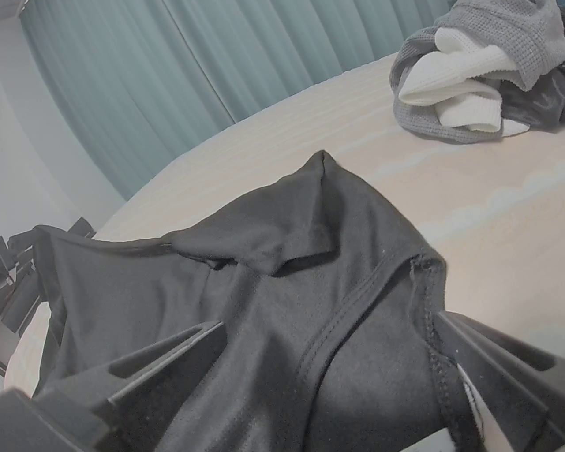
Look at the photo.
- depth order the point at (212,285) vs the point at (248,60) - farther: the point at (248,60)
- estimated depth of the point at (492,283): 70 mm
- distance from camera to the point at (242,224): 171 mm
